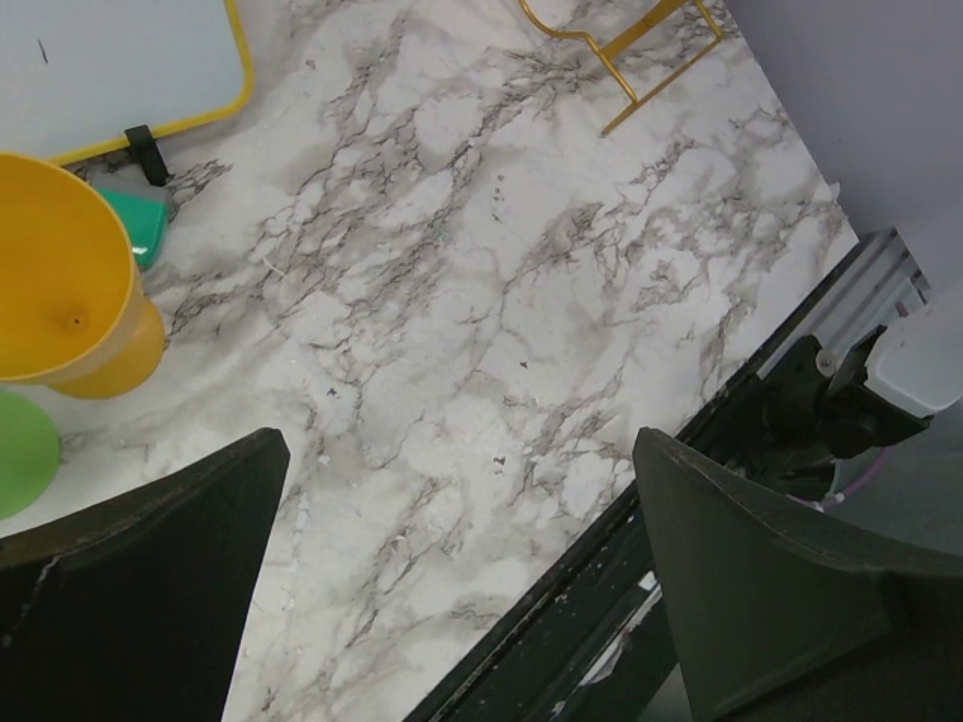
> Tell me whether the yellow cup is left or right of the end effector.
left
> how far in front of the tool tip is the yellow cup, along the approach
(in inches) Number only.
5
